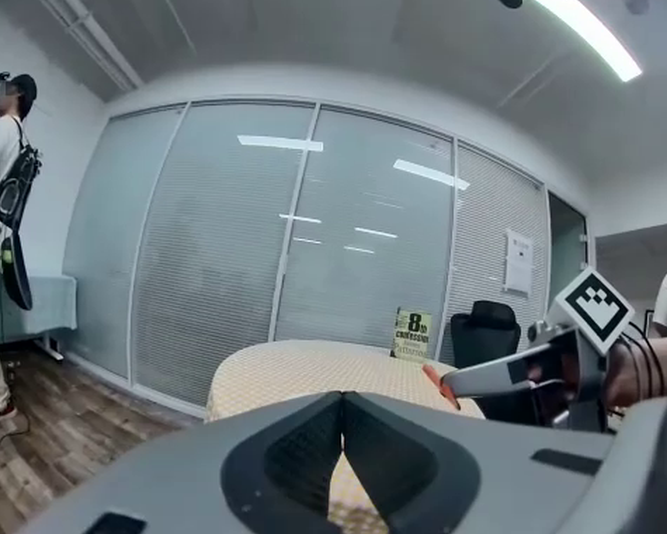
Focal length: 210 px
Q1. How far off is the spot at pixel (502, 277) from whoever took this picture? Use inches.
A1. Roughly 53.9 in.

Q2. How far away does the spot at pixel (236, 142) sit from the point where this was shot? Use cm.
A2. Depth: 135.6 cm.

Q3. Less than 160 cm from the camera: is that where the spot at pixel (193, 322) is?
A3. yes

